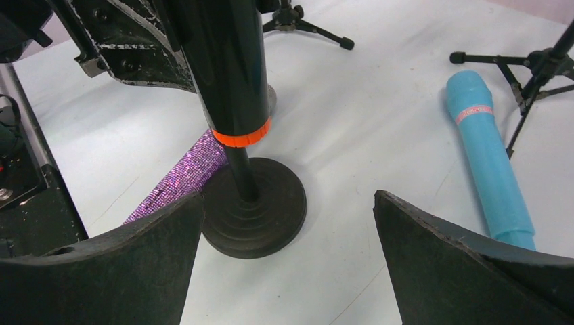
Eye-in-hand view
the round-base stand seen at (250, 228) less than 0.081 m from the end effector fingertips
Answer:
no
Determine if the thin black pole stand seen at (549, 62) is positioned left of the end effector.
Answer:
no
How far is the thin black pole stand seen at (549, 62) beyond where the jaws currently end, along the gripper axis?
Answer:
approximately 0.196 m
